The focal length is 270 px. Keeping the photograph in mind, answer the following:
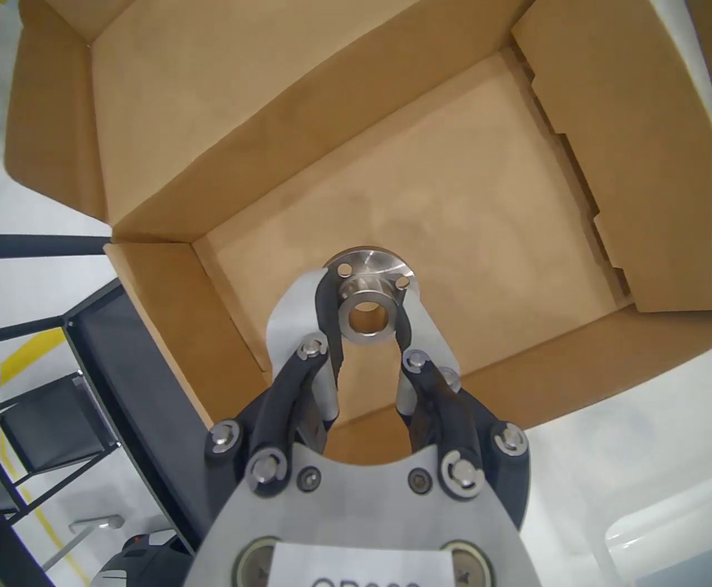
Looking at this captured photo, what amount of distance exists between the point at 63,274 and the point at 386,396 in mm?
1488

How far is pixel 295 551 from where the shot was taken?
0.161 ft

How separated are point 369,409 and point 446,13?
10.38 inches

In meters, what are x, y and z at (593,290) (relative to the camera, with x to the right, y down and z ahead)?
(0.170, -0.004, 0.183)

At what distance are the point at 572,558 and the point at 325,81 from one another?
1.436 feet

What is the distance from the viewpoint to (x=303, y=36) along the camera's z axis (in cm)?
13.3

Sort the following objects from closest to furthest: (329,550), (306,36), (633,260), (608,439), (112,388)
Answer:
1. (329,550)
2. (306,36)
3. (633,260)
4. (608,439)
5. (112,388)

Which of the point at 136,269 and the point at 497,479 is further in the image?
the point at 136,269

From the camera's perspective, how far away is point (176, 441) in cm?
57.1

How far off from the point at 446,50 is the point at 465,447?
0.20 m

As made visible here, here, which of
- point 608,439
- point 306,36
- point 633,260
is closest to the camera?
point 306,36

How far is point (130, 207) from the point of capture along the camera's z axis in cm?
15.9

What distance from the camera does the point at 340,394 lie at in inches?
9.04

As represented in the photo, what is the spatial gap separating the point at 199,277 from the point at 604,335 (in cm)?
30.6

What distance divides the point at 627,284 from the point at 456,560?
0.22 m

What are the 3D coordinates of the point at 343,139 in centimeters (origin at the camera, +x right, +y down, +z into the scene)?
(-0.9, -11.3, 18.9)

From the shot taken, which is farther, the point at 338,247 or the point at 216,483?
the point at 338,247

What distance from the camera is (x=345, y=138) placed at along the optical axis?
0.19 meters

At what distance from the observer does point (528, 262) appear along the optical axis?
0.19 m

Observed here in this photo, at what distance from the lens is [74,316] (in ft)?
1.73

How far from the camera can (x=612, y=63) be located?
12.2 cm

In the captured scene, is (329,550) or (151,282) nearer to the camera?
(329,550)

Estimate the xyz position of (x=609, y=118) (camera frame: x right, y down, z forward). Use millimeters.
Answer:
(146, -102, 139)
